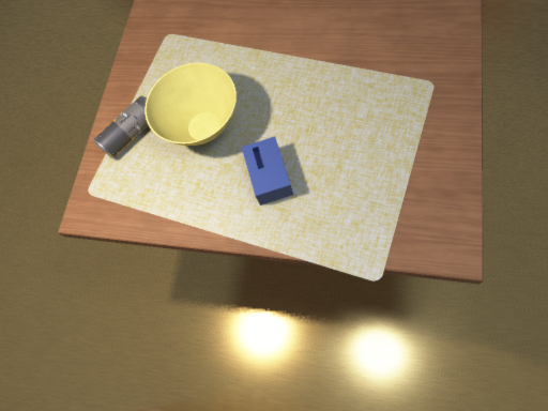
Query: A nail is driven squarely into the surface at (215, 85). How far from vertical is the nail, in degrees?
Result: 60°.
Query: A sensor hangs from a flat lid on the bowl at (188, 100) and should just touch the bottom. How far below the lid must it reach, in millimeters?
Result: 87mm.
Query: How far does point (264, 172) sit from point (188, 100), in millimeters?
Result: 241mm.
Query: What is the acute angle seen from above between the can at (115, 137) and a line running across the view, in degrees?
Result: 46°.
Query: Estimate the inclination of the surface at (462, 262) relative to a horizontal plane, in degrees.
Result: 0°.
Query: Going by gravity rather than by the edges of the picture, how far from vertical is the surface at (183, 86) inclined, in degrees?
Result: 30°.
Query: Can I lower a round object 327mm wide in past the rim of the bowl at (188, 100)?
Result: No.
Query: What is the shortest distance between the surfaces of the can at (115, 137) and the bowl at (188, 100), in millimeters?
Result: 31mm.
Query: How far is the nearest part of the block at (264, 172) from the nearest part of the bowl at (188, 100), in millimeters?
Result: 45mm.
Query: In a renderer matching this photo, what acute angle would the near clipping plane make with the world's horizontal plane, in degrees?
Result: 23°.
